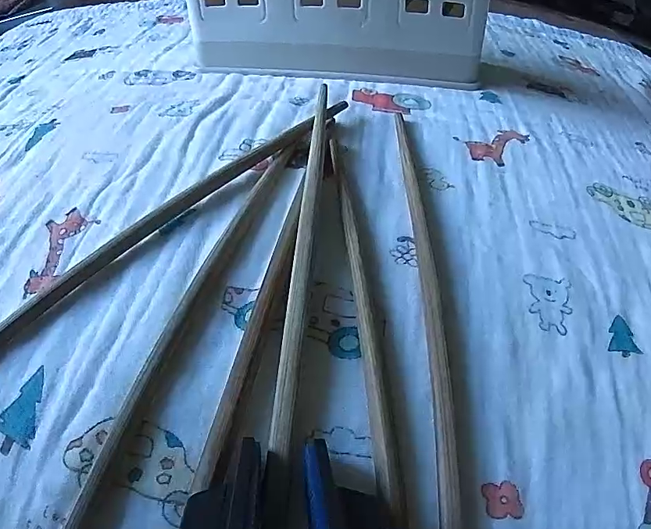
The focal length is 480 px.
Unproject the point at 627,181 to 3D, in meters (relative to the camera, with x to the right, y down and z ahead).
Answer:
(0.168, -0.052, 0.227)

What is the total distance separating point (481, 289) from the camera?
0.17m

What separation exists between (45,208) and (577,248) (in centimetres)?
23.9

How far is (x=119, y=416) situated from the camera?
0.12 m

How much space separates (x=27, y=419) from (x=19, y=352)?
0.097ft

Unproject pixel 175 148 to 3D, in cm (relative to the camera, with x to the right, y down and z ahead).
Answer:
(-7.3, -6.0, 22.9)

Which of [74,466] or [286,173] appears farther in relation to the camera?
[286,173]

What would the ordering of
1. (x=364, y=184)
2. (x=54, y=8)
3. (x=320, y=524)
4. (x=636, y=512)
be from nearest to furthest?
1. (x=320, y=524)
2. (x=636, y=512)
3. (x=364, y=184)
4. (x=54, y=8)

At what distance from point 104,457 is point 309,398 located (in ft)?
0.20

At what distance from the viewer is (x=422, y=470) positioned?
0.12 meters

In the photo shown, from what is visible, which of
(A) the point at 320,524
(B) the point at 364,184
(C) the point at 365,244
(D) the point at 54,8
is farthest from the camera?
(D) the point at 54,8

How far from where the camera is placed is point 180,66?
0.31 m

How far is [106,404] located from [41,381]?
28 mm

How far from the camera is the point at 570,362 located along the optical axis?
146mm

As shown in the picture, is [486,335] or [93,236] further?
[93,236]

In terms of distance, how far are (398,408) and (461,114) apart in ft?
0.62

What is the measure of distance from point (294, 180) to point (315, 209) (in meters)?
0.03

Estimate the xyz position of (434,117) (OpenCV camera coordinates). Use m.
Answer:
(0.060, -0.082, 0.254)

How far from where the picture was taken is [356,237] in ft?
0.58

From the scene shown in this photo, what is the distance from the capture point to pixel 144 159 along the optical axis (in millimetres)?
224

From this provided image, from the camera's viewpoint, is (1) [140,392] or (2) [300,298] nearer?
(1) [140,392]

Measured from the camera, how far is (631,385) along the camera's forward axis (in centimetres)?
14.0

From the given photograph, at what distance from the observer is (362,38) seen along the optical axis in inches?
10.69
